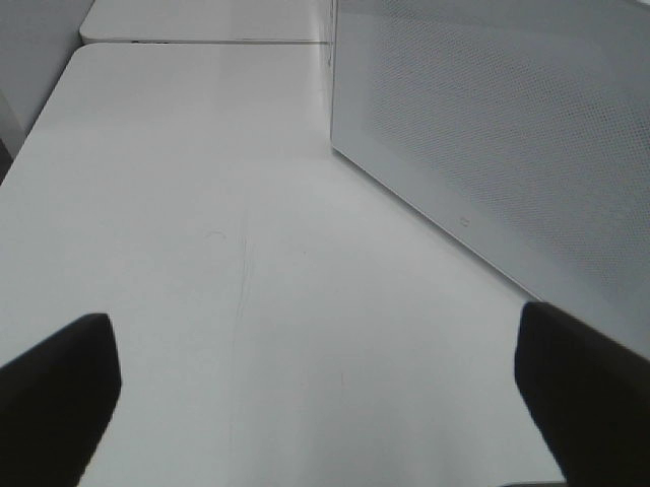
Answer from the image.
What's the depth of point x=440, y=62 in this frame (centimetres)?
Roughly 38 centimetres
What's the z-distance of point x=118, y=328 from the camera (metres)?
Roughly 0.41 metres
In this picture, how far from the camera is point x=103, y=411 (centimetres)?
Roughly 11 centimetres
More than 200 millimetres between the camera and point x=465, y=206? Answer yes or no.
Yes
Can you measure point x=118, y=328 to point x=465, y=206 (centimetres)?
Roughly 31 centimetres
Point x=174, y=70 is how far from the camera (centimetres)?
Roughly 67 centimetres
